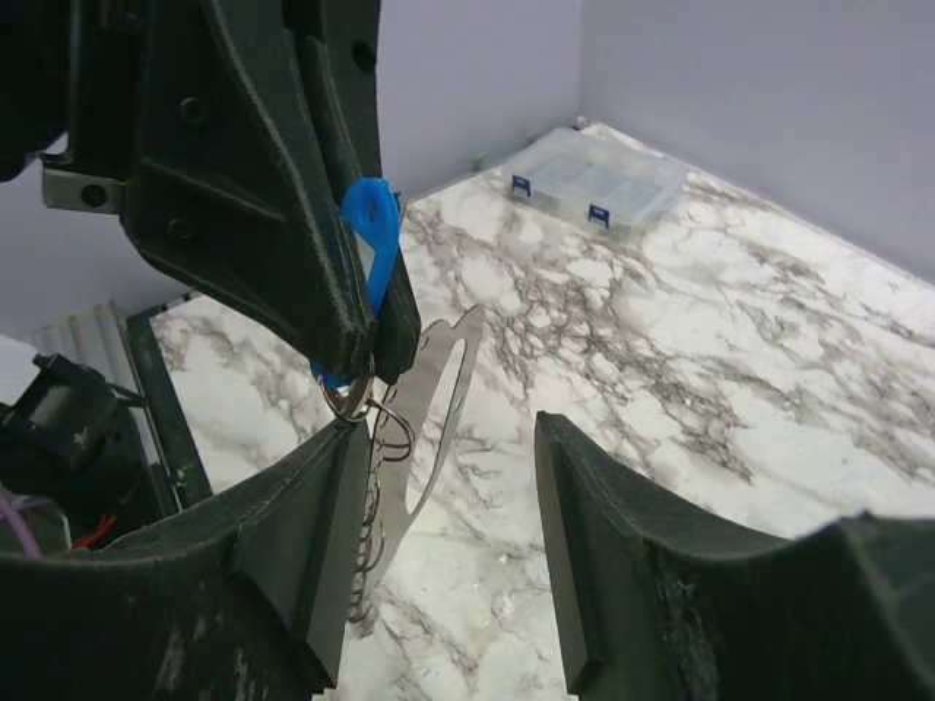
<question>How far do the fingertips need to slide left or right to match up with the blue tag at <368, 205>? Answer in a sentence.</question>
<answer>Relative to the jaws, the side-to-side position of the blue tag at <368, 205> is 1.5 centimetres left.</answer>
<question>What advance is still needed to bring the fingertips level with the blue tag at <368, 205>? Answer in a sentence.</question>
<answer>The approach depth from the fingertips to the blue tag at <368, 205> is about 1.8 centimetres.</answer>
